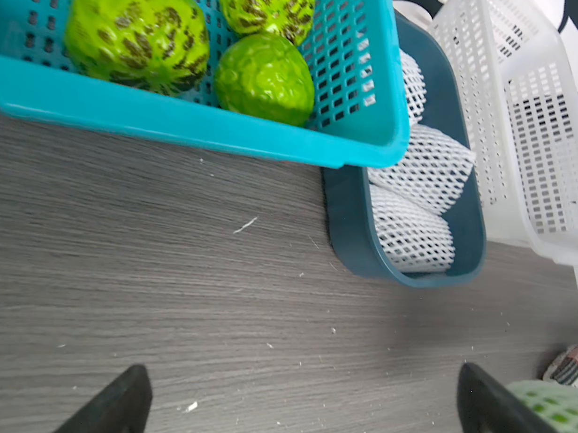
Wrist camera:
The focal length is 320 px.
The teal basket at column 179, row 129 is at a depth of 123 mm.
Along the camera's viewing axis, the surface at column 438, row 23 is 407 mm out.
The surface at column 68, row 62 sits 198 mm from the camera.
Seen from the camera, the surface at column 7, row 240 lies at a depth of 170 mm.
